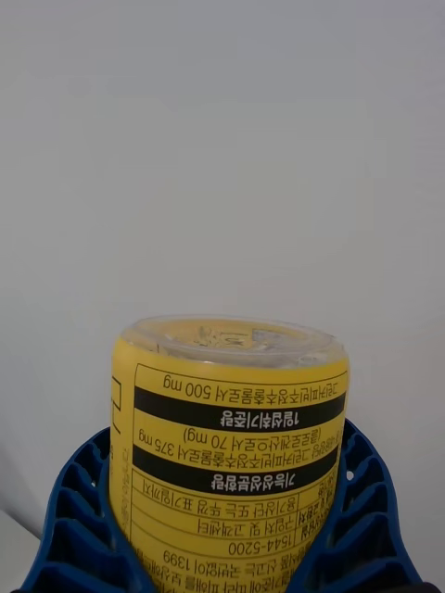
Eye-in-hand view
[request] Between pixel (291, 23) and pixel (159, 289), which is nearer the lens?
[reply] pixel (291, 23)
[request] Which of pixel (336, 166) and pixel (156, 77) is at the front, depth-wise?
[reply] pixel (336, 166)
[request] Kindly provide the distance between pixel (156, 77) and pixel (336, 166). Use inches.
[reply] 6.2 in
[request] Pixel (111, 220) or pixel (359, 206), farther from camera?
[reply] pixel (111, 220)
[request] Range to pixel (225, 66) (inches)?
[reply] 9.7 in
